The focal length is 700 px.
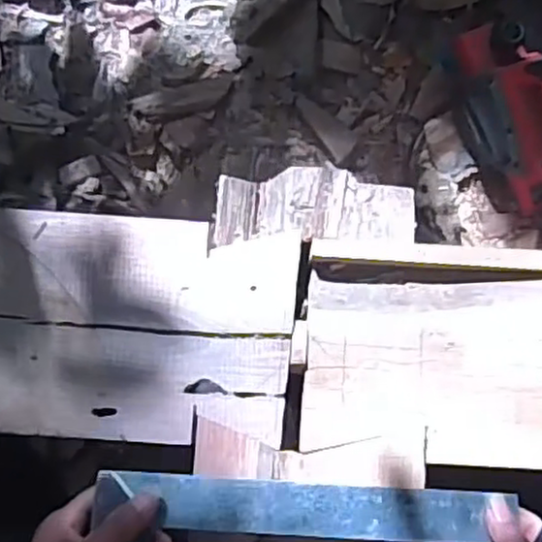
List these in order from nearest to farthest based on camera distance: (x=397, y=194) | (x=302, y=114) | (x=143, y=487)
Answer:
1. (x=143, y=487)
2. (x=397, y=194)
3. (x=302, y=114)

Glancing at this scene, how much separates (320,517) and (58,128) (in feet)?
2.111

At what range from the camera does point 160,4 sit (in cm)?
99.7

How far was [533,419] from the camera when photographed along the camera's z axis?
21.26 inches

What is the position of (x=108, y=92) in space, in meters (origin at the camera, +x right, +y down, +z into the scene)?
(-0.224, -0.246, 0.962)

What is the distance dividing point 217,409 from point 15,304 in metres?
0.176

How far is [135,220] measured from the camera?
0.552 meters

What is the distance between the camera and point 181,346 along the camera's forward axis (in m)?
0.538

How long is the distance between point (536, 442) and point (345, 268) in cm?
20.0

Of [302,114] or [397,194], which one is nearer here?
[397,194]

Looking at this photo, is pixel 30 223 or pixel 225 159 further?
pixel 225 159

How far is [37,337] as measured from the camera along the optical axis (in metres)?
0.532

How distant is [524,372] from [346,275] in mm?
158

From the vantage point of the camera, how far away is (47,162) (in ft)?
3.053

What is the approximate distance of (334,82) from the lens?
38.26 inches

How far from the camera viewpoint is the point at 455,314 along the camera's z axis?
55.1 centimetres

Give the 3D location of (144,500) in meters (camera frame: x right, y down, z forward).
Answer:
(-0.087, 0.159, 0.484)

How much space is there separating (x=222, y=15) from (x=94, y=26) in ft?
0.590

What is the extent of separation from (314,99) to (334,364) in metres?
0.520

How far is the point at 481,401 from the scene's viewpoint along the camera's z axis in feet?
1.777

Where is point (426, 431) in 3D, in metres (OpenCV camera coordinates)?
(0.120, 0.124, 0.539)

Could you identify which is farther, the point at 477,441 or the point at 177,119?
the point at 177,119

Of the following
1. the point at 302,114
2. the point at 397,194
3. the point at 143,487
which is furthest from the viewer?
the point at 302,114
